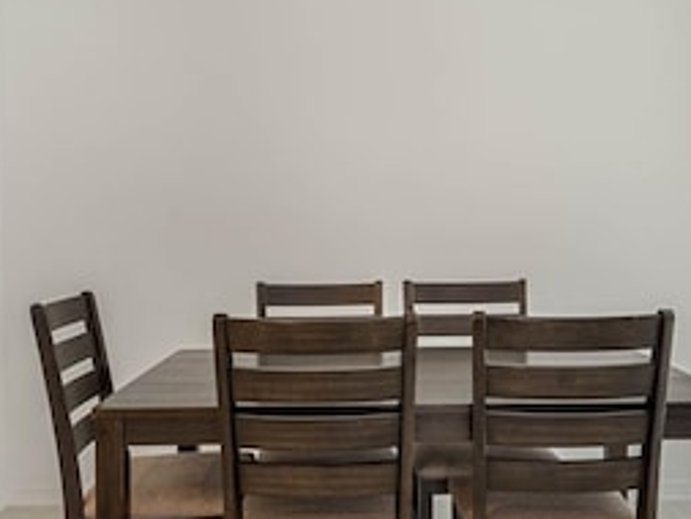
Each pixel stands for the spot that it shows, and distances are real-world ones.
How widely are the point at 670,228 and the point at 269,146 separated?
5.48 feet

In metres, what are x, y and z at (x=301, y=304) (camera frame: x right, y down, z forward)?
(-0.14, 0.15, 2.96)

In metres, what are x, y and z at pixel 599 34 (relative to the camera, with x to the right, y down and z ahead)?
(1.04, -0.92, 3.47)

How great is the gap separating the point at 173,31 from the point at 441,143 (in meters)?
1.17

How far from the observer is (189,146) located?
3.53 metres

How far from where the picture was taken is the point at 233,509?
1.88 meters

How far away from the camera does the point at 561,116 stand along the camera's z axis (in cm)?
349

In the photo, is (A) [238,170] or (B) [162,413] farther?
(A) [238,170]

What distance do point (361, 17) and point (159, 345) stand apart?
5.11 ft

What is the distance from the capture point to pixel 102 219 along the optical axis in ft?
11.6

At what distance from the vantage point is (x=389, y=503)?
2054mm

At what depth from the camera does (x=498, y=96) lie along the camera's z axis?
137 inches

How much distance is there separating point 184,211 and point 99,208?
1.12 feet

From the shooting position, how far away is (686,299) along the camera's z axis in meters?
3.50

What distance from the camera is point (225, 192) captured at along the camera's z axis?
353cm

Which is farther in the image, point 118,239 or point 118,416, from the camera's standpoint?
point 118,239

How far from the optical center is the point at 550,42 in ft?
11.4

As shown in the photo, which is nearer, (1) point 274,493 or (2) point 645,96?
(1) point 274,493

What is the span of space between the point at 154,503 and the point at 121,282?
1584mm

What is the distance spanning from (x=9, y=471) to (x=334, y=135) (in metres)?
1.89

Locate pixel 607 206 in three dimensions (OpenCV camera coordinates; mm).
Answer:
(1073, -219, 3494)
